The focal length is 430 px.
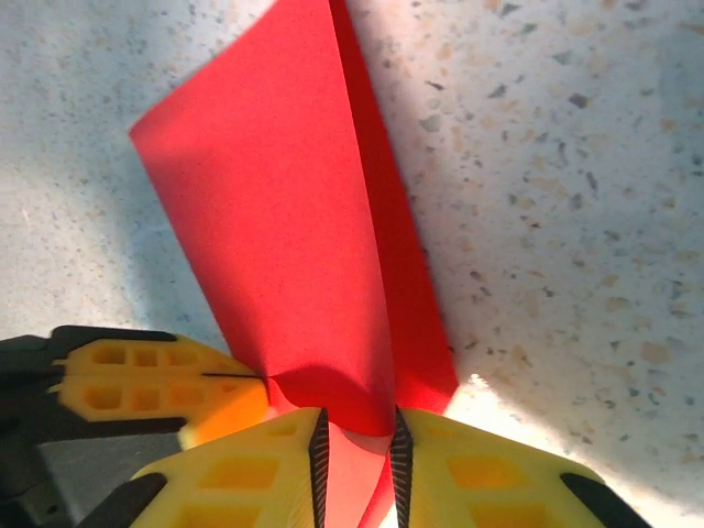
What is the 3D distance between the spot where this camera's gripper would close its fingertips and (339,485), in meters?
0.062

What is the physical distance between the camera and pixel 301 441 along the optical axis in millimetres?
73

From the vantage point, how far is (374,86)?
9.4 cm

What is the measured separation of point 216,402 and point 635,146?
0.128m

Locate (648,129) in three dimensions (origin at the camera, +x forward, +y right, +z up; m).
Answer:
(0.066, 0.046, 0.022)

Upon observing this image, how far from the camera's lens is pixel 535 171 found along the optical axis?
78 millimetres

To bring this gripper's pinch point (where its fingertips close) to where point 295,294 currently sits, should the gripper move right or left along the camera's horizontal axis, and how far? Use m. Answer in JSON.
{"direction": "left", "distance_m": 0.019}

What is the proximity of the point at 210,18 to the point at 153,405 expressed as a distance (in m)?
0.116

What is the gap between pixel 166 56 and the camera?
13.7 centimetres

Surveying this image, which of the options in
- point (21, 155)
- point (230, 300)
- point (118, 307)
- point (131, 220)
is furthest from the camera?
point (21, 155)

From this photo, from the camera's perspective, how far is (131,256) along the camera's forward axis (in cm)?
20.0

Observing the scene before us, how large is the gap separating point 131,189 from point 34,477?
0.111m

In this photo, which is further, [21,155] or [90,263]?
[21,155]

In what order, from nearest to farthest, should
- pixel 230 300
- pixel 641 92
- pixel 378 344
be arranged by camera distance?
pixel 641 92, pixel 378 344, pixel 230 300

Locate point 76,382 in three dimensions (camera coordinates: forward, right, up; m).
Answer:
(0.125, -0.082, -0.033)

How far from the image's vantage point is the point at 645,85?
6.5 centimetres

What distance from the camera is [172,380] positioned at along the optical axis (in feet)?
0.457

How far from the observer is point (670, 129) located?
6.4 centimetres

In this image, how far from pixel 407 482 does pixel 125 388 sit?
0.096 m

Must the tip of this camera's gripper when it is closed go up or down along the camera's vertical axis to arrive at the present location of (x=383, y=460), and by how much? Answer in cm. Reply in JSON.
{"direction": "down", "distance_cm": 2.1}

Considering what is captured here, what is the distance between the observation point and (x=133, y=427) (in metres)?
0.118

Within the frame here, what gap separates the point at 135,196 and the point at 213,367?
82 mm

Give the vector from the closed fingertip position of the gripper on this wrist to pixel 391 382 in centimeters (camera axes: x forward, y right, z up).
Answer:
(1.9, 0.8, 0.5)

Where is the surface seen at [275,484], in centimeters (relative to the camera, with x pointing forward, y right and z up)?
(6.0, -1.1, -3.0)

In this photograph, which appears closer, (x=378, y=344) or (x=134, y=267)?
(x=378, y=344)

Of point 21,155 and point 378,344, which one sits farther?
point 21,155
